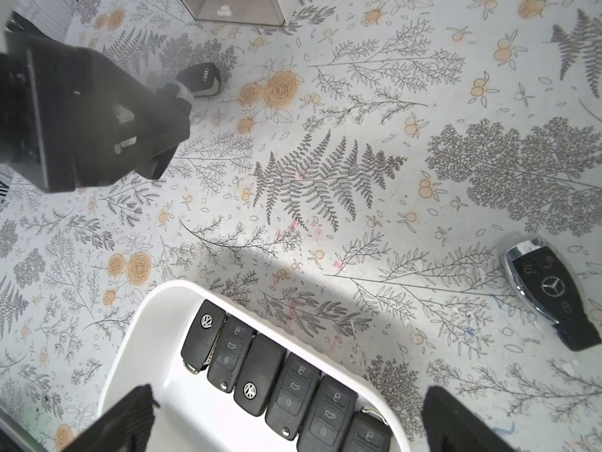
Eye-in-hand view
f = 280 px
> In the robot's wrist image, does the tool tip move up or down to aim at the black car key near (329, 416)?
The answer is down.
> Tell me how much farther the gripper must advance to line up with the glossy black-and-silver car key near (539, 277).
I'd say 4.2 inches.
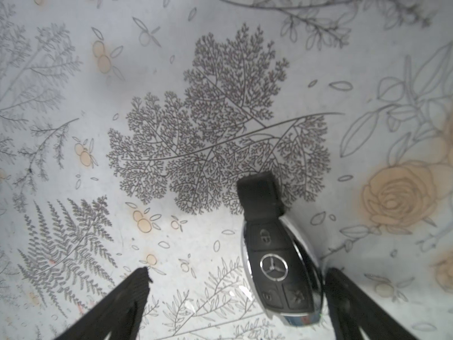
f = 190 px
> In the robot's wrist image, does the tool tip move up or down to aim at the car key?
The answer is up.
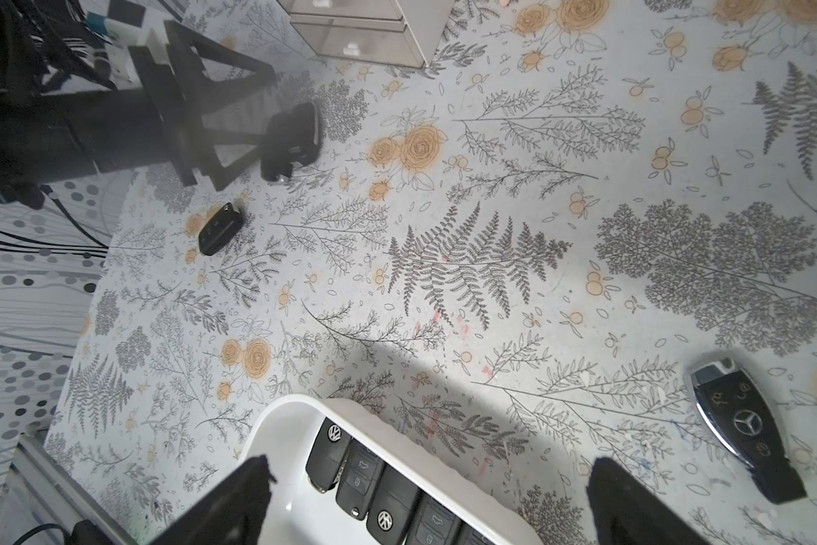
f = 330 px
> In the robot's wrist image, does the tool tip move up or down to aim at the black car key near (435, 528)?
The answer is down.
